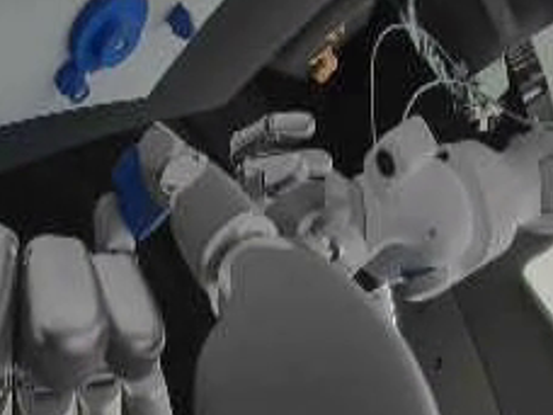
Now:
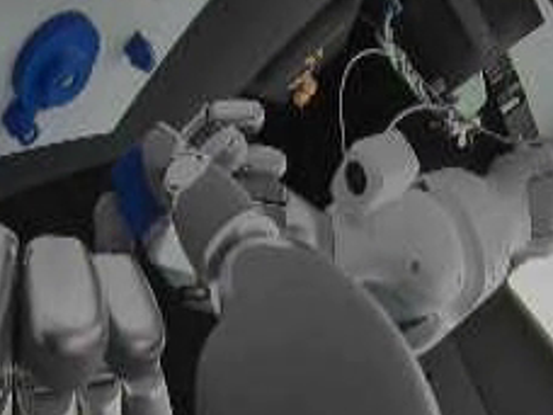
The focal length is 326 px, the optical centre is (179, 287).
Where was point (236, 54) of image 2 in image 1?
[264, 28]
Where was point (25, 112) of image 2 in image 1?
[78, 72]
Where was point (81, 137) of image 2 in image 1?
[124, 99]
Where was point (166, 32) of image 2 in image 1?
[205, 4]
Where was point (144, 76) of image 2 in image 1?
[182, 44]
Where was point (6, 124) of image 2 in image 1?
[58, 84]
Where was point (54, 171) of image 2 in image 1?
[91, 133]
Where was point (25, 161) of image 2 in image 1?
[73, 119]
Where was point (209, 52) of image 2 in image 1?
[240, 24]
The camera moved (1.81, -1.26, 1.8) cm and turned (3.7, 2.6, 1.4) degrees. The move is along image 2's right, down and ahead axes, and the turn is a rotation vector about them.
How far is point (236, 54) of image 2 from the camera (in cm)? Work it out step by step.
Same point in image 1: (264, 28)
Lens distortion: too large to triangulate
Depth ≈ 44.7 cm
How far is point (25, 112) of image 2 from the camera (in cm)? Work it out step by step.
Same point in image 1: (78, 72)
Lens distortion: too large to triangulate
Depth ≈ 18.7 cm
